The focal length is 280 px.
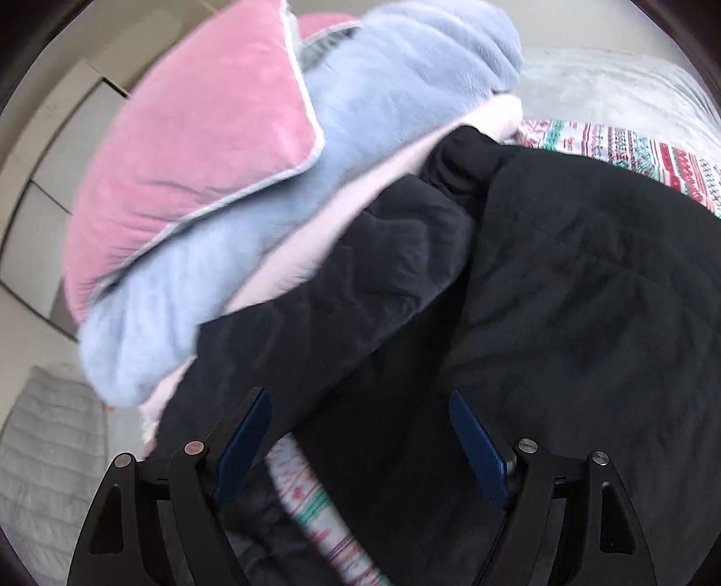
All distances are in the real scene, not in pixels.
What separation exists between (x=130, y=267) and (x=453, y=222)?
447 mm

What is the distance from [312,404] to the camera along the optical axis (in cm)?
17.5

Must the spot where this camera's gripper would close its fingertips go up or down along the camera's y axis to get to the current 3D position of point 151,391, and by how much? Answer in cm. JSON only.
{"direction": "down", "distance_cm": 11.5}

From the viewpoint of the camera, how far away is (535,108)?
268mm

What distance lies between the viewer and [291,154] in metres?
0.191

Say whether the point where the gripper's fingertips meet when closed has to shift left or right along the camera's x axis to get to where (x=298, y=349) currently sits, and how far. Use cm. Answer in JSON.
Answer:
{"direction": "left", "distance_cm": 4.9}

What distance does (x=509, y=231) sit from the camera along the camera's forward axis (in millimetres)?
138

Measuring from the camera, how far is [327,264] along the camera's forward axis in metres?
0.242

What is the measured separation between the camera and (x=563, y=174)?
0.427 ft

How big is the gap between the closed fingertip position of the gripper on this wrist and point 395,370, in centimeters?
3.4

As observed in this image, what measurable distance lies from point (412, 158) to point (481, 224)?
5.06 inches

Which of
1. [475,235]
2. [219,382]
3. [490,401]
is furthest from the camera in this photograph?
[219,382]

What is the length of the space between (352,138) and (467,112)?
0.132 meters

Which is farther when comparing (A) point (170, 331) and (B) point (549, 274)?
(A) point (170, 331)

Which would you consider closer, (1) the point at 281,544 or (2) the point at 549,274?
(2) the point at 549,274

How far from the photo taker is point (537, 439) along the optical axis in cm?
8.5

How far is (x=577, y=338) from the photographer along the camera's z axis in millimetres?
94

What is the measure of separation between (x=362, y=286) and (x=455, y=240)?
0.075 m

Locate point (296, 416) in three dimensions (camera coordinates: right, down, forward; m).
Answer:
(-0.045, 0.069, 0.181)

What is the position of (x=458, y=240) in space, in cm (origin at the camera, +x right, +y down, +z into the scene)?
(6.1, -4.8, 16.5)

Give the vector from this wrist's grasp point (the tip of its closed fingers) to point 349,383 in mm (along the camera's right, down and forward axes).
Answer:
(-8, 5, 42)

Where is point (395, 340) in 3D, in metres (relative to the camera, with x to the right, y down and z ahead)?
(0.021, 0.015, 0.167)

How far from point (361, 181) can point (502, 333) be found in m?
0.219

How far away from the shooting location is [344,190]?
275mm

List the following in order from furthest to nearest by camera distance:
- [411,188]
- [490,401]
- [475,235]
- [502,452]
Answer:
[411,188], [475,235], [490,401], [502,452]

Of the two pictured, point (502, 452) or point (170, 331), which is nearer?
point (502, 452)

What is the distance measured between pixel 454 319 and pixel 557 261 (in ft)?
0.219
